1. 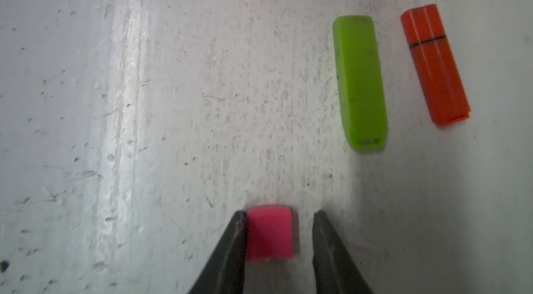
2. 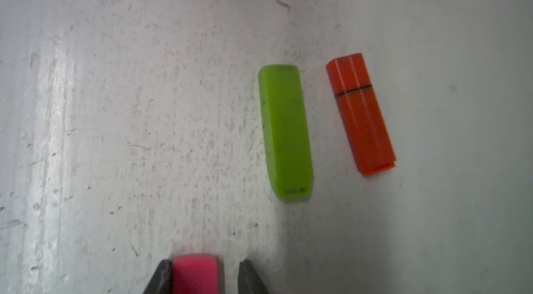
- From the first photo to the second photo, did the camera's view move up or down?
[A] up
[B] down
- A
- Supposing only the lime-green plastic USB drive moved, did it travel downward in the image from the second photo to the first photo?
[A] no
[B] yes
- A
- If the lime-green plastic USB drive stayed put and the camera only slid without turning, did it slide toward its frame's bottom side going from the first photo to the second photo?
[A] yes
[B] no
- B
